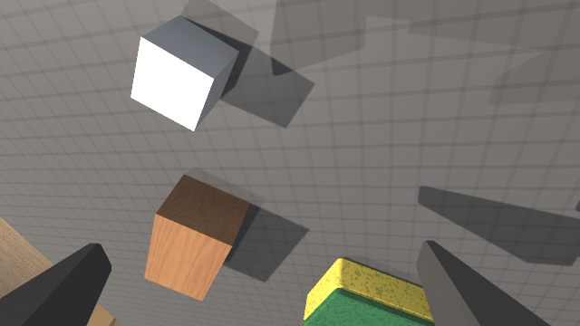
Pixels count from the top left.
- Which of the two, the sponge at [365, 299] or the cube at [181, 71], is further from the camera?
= sponge
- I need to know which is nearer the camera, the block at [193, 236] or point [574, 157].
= point [574, 157]
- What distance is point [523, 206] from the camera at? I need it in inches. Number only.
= 6.6
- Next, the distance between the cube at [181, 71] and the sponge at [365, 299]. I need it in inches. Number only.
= 7.4
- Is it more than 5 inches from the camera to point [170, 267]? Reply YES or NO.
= YES
